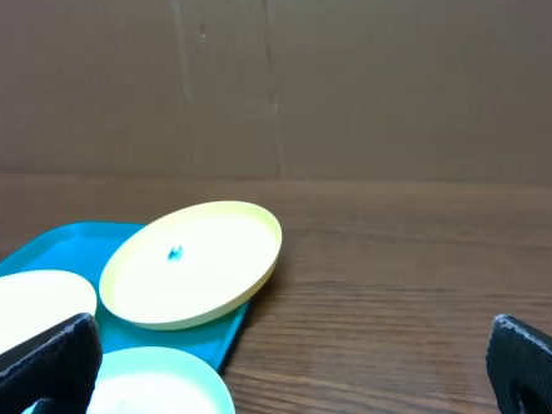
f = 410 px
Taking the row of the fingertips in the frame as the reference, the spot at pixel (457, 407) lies below it.
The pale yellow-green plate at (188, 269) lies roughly 35.1 cm from the fingertips.
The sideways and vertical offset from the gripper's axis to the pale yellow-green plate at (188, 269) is 11.0 cm to the left and 18.4 cm down.
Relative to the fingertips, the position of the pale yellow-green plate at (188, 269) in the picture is higher.
